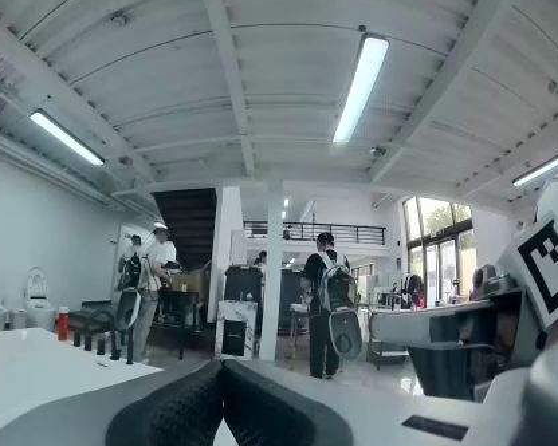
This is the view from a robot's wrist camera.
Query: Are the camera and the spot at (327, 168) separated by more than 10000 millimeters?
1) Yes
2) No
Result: 2) No
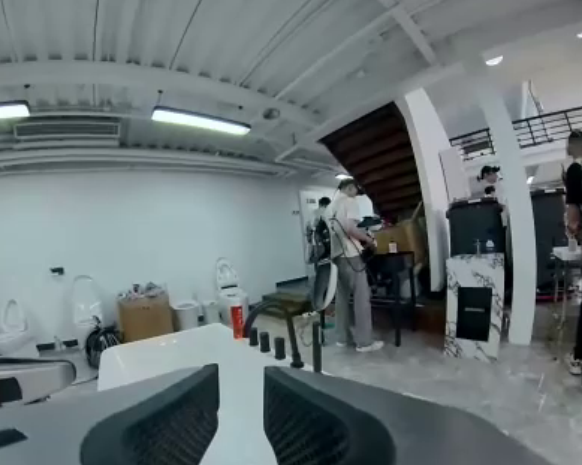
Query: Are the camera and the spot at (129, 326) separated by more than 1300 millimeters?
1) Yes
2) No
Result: 1) Yes
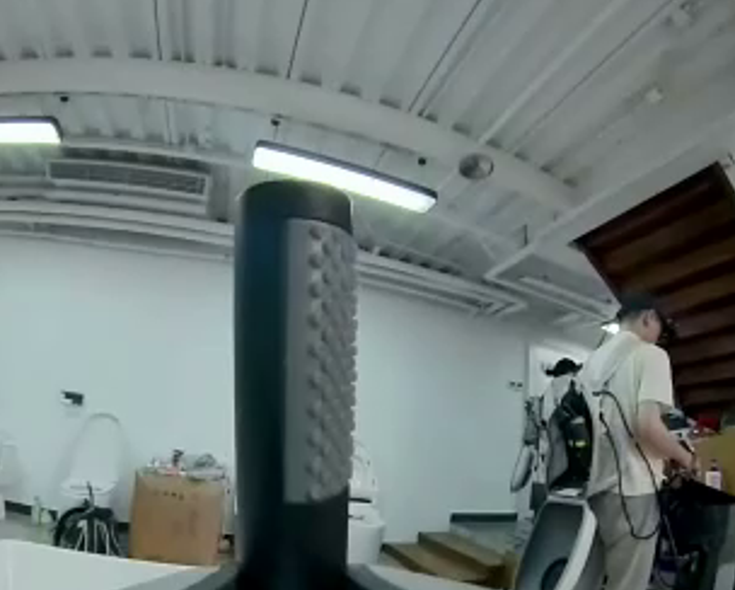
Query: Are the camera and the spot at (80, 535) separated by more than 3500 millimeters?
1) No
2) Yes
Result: 1) No
